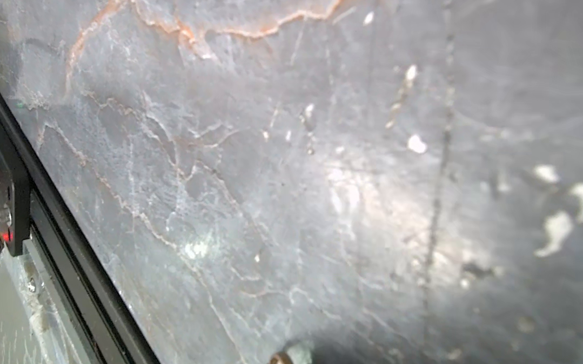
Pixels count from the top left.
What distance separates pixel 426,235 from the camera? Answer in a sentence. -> Pixel 426,235 has a depth from the camera of 2.8 in.
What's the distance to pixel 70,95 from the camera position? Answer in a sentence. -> Pixel 70,95 is at a depth of 7.3 in.
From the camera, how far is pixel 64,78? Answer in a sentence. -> Pixel 64,78 is at a depth of 7.4 in.
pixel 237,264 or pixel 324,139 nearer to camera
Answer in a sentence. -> Between pixel 237,264 and pixel 324,139, the lens is nearest to pixel 324,139.
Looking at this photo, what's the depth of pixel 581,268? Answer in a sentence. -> The distance between the camera and pixel 581,268 comes out to 2.2 in.
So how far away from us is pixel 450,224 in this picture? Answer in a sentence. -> In camera coordinates, pixel 450,224 has a depth of 2.7 in.
